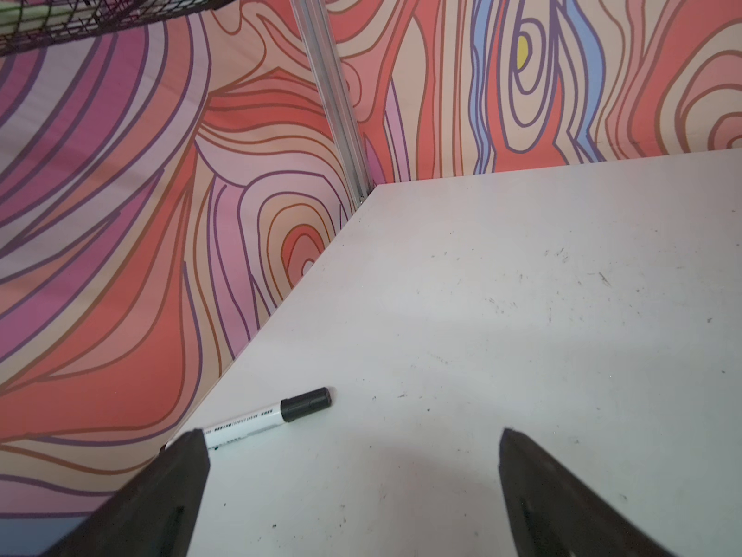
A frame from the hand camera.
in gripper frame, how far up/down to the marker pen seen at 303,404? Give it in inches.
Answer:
down by 4.2 in
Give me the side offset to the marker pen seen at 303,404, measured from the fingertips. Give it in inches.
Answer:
left by 1.4 in
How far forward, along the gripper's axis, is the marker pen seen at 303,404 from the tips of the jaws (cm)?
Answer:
~11.1 cm
